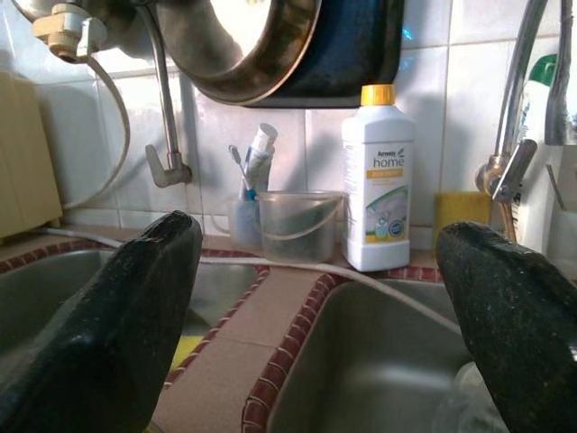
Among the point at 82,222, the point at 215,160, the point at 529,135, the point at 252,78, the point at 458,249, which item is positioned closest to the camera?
the point at 458,249

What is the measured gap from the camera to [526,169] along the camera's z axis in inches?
15.45

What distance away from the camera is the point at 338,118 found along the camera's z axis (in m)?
0.52

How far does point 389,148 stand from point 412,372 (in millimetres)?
287

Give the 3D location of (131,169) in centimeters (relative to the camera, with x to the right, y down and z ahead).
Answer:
(-28.2, -7.3, 65.1)

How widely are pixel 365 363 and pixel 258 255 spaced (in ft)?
0.67

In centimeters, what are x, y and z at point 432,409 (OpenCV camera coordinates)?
(17.1, 23.7, 43.0)

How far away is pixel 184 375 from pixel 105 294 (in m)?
0.26

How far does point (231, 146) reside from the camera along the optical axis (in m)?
0.47

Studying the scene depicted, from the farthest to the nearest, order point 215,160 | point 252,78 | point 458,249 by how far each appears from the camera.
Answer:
point 215,160 > point 252,78 > point 458,249

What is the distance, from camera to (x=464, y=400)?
39.6cm

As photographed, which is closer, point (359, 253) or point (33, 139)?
point (359, 253)

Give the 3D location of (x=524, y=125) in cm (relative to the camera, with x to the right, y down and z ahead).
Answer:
(26.5, -9.5, 40.7)

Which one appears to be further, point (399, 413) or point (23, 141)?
point (23, 141)

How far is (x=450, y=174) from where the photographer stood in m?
0.48

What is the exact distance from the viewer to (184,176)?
595mm

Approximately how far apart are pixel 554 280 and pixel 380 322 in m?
0.42

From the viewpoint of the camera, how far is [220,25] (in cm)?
45.7

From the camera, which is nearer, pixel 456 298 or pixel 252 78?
pixel 456 298

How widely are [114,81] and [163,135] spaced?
12.9 cm

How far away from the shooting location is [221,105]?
567 mm

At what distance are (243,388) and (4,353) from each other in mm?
468

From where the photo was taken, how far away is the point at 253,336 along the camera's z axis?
333 mm
